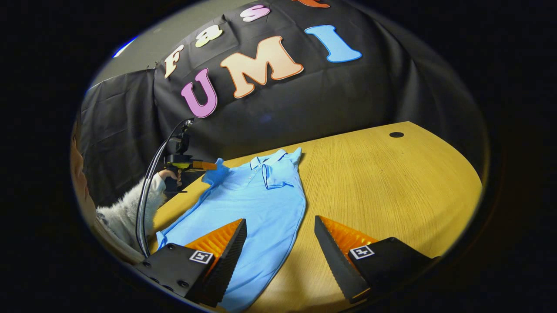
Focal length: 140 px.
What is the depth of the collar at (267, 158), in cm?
59.9
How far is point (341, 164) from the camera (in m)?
0.341
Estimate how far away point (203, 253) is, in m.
0.062
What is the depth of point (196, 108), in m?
0.699
